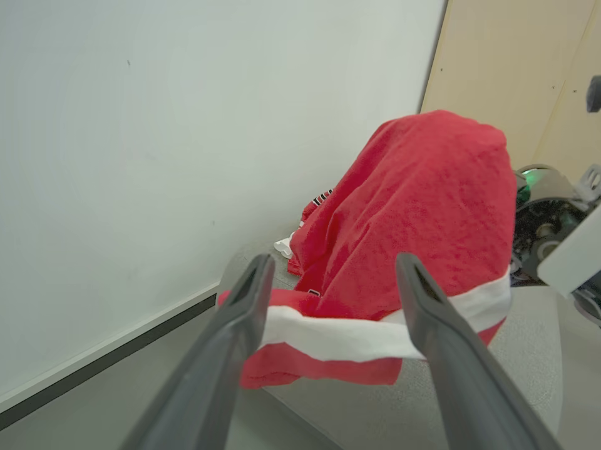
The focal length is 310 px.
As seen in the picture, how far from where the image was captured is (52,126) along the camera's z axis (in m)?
0.477

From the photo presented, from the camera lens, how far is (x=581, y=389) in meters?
0.730

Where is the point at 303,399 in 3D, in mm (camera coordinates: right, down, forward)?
(4, 277, 470)

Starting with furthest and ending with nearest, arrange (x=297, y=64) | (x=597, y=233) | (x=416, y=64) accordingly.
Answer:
(x=416, y=64) → (x=297, y=64) → (x=597, y=233)

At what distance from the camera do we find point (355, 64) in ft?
3.464

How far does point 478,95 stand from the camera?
1364 millimetres

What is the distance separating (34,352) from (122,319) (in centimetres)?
15.4

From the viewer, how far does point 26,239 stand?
0.493 meters

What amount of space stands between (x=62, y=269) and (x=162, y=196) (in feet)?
0.708

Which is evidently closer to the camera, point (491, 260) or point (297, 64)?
point (491, 260)

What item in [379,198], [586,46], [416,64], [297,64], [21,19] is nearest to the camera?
[379,198]

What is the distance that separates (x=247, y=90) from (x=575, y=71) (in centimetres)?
135.1

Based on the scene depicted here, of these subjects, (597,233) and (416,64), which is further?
(416,64)

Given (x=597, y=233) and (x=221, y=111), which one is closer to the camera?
(x=597, y=233)

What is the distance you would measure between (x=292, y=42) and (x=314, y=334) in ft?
2.732

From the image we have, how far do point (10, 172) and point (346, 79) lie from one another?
3.003 ft

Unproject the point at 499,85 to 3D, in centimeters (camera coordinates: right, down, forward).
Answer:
(89.8, -63.5, 130.6)

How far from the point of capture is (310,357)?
157 millimetres

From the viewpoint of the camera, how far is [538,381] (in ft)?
1.172

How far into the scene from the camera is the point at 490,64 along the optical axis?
1302 mm

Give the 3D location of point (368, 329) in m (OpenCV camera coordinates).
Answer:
(0.033, 0.051, 0.143)

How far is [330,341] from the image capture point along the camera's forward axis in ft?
0.483

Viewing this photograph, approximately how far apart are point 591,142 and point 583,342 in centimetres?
85.0
